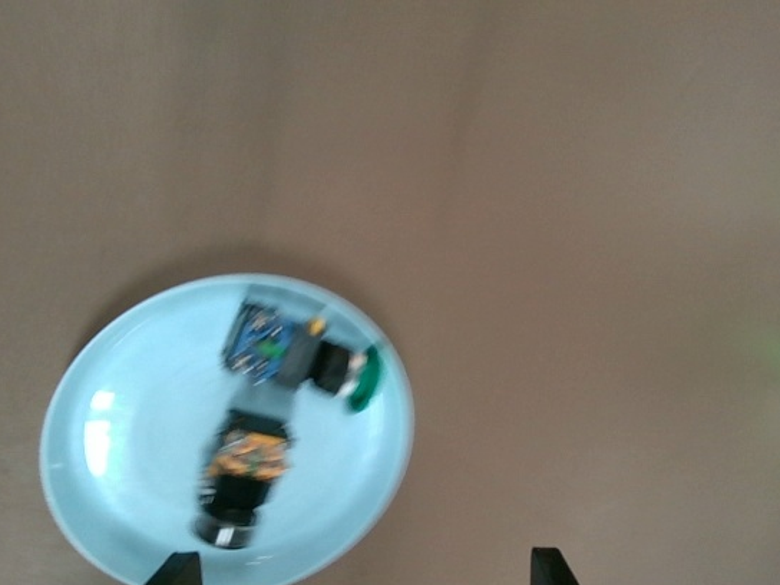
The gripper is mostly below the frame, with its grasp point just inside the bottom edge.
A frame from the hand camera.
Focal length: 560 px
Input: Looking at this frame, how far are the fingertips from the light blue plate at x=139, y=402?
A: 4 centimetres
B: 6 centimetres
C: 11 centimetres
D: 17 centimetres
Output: D
